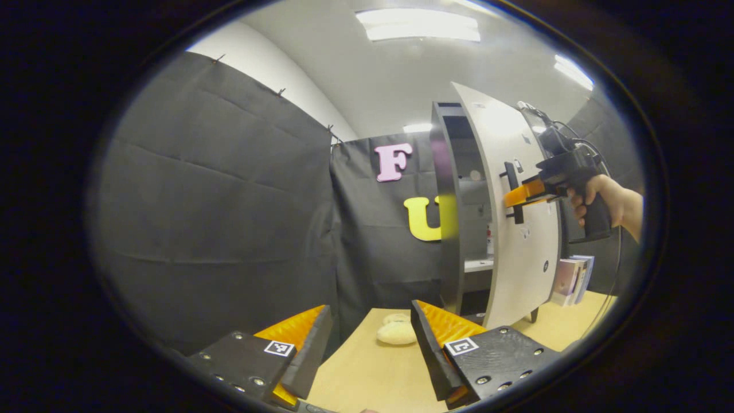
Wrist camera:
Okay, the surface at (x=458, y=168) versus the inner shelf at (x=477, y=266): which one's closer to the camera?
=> The inner shelf at (x=477, y=266)
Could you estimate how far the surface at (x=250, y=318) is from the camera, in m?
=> 0.522 m
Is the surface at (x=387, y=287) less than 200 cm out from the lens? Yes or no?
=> Yes
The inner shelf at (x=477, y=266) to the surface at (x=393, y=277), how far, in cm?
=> 67.3 cm
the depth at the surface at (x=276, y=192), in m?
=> 0.852 m
